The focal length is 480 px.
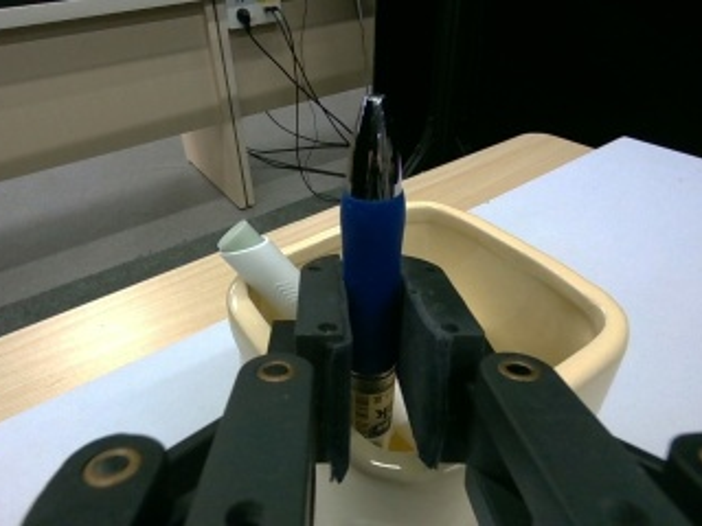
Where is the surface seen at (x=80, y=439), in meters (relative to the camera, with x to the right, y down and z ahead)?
(-0.129, 0.084, 0.219)

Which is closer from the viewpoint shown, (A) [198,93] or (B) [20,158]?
(B) [20,158]

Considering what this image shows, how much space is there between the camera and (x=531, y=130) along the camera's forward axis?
1.20 m

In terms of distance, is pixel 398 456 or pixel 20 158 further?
pixel 20 158

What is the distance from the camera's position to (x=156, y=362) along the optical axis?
0.843 feet

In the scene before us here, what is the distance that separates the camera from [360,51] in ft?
5.54

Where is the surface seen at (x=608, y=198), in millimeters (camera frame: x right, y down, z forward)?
(203, -51, 385)

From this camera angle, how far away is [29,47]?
114.8 centimetres

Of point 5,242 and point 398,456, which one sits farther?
point 5,242

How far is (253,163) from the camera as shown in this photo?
2.04m

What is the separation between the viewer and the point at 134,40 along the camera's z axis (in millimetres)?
1272

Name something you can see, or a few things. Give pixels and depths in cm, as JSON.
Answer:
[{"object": "white tube", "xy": [262, 268], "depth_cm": 12.4}, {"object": "blue pen", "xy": [371, 257], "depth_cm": 9.2}]

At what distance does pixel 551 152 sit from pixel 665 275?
0.23m

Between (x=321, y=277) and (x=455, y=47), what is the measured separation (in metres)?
1.28

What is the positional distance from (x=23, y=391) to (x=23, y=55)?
4.066ft

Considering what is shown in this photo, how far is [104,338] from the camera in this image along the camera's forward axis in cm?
30.1

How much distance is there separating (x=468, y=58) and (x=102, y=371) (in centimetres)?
123.1

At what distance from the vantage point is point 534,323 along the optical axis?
0.14 m
